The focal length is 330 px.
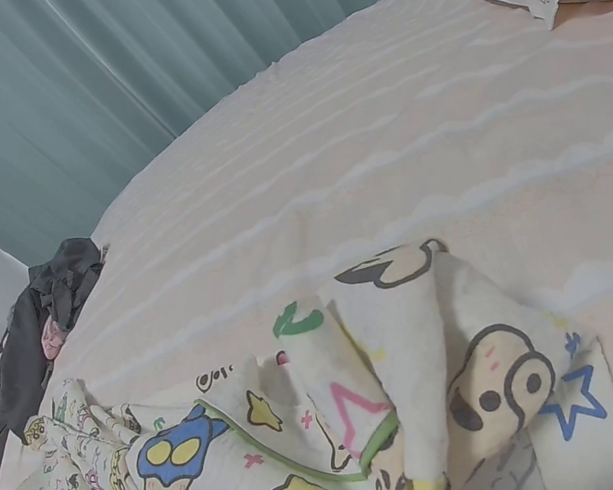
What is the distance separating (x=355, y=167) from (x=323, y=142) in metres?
0.089

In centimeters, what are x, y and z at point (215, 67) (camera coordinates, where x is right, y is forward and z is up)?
(-42.7, 147.5, 79.0)

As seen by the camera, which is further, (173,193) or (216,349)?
(173,193)

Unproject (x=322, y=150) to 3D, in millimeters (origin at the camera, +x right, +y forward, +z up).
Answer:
(13, 324, 90)

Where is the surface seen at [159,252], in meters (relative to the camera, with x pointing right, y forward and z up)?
(-0.202, 0.462, -0.004)

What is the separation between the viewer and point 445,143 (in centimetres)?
21.3

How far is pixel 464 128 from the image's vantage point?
213mm

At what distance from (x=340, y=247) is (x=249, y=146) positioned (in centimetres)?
35.1

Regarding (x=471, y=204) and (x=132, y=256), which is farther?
(x=132, y=256)

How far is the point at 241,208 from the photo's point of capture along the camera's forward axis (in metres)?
0.355

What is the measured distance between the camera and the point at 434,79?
0.294 metres

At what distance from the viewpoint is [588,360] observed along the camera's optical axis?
80mm

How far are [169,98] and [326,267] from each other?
1.684 m

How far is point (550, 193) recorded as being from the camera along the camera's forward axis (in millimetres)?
136

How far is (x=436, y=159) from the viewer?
206 millimetres

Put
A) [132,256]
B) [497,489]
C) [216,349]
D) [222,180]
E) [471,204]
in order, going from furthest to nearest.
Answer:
[132,256]
[222,180]
[216,349]
[471,204]
[497,489]

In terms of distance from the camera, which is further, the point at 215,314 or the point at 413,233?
the point at 215,314

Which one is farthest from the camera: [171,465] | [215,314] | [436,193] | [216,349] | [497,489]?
[215,314]

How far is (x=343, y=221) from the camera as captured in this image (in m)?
0.223

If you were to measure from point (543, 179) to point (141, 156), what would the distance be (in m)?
1.957

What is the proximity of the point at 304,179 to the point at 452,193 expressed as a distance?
0.501 feet

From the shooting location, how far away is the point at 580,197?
4.84 inches

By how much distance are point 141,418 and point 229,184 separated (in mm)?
297
